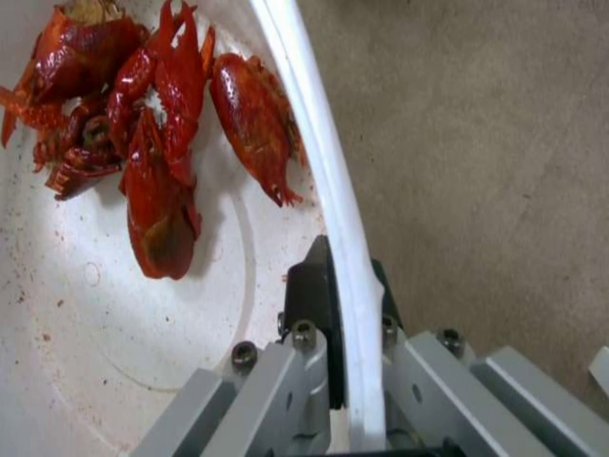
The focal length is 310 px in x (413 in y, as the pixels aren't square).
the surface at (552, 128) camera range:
60.6 cm.
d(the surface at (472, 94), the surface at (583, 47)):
19.1 cm.
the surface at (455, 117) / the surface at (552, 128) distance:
17.9 cm.
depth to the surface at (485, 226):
66.2 cm.
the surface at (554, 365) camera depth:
66.4 cm.
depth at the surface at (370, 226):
72.6 cm.
